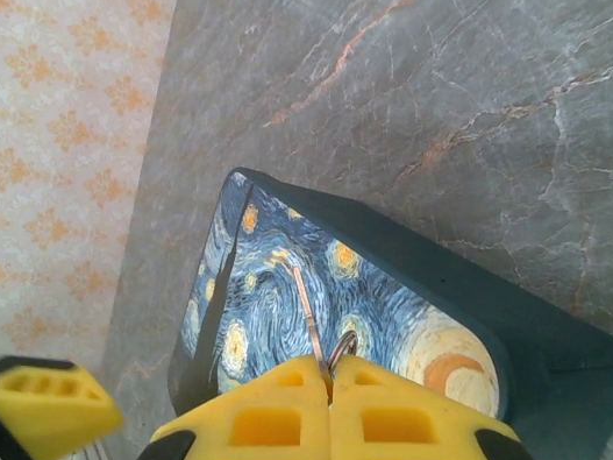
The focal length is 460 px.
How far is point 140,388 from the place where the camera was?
515 mm

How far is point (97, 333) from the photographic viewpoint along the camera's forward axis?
71.3 centimetres

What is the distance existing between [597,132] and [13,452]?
1.003 ft

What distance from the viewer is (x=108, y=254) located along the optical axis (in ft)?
2.325

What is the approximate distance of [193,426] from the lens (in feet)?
0.224

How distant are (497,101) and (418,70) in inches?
2.24

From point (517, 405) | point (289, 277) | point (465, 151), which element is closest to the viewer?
point (517, 405)

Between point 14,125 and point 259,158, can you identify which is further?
point 14,125

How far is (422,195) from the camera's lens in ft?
0.720

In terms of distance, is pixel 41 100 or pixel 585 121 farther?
pixel 41 100

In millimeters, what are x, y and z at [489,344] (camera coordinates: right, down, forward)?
(41, 25, 100)

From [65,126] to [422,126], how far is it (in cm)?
59.6

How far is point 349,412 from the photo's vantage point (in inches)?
2.76

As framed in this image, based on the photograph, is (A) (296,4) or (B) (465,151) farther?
(A) (296,4)

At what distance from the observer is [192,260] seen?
0.450 m

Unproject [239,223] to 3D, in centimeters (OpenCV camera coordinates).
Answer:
(-3.0, -0.3, 20.9)

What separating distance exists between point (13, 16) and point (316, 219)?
658 millimetres

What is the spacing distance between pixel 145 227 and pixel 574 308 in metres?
0.531

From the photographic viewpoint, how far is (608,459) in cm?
14.1

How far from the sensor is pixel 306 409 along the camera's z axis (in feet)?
0.236

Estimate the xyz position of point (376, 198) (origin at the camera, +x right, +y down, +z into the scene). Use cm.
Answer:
(3.8, -1.7, 24.7)

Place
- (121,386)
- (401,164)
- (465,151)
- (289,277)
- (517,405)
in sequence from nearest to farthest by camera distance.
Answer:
(517,405), (289,277), (465,151), (401,164), (121,386)

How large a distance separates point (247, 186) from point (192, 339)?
0.274 feet
